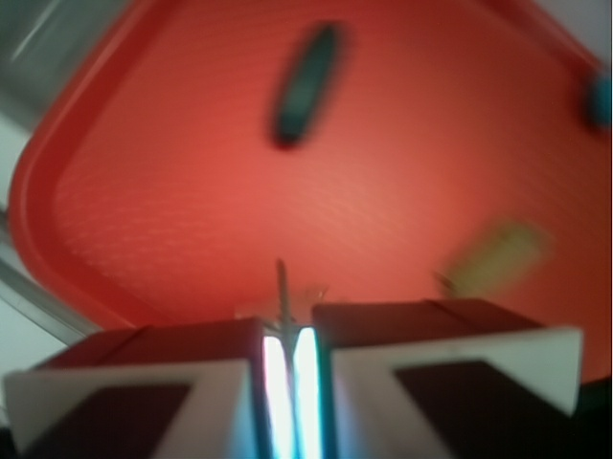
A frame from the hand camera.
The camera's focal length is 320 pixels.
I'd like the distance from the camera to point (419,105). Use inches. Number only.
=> 7.1
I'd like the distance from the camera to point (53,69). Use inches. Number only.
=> 6.8
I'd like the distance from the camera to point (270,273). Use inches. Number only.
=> 6.6
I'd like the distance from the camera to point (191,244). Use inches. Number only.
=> 6.6
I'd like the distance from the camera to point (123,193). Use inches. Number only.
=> 6.6
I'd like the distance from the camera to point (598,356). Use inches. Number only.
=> 6.9
